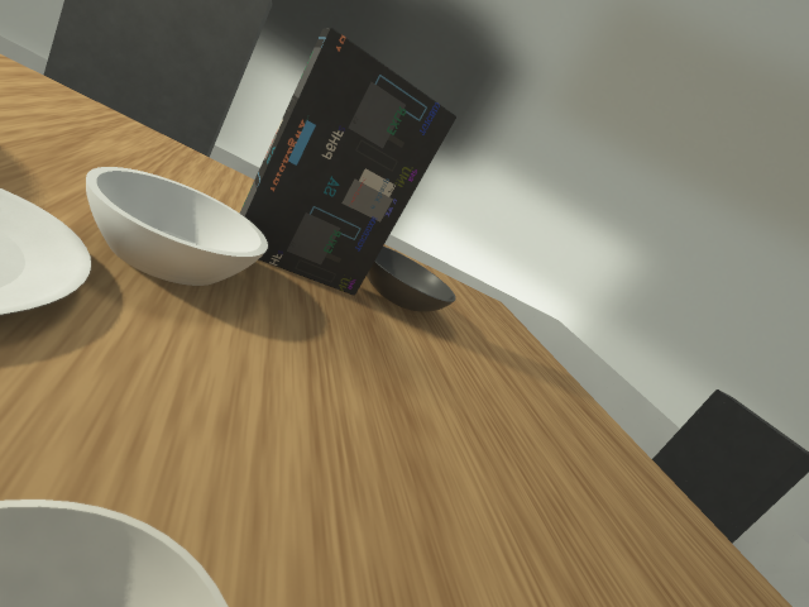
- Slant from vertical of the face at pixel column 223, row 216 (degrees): 20°
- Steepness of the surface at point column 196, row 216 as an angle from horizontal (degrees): 60°
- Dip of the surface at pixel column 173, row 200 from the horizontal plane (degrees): 65°
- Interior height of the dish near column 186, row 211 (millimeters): 29 mm
